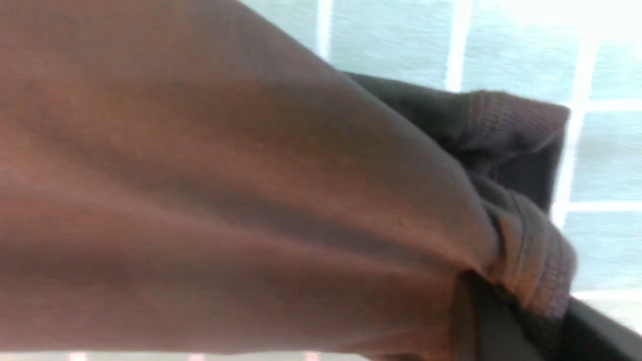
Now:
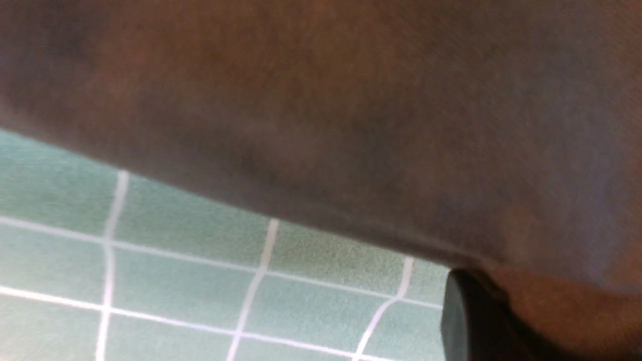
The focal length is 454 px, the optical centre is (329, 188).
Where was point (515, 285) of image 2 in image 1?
moved
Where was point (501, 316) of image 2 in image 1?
on the gripper
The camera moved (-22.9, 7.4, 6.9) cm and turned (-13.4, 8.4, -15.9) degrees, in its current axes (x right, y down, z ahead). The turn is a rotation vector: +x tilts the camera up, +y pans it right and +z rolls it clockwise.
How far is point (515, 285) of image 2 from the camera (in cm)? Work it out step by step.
Same point in image 1: it moved, so can't triangulate
Estimated depth ~ 10.4 cm
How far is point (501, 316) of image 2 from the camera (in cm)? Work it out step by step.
Same point in image 1: it moves with the camera, so can't triangulate
Estimated depth ~ 8.7 cm
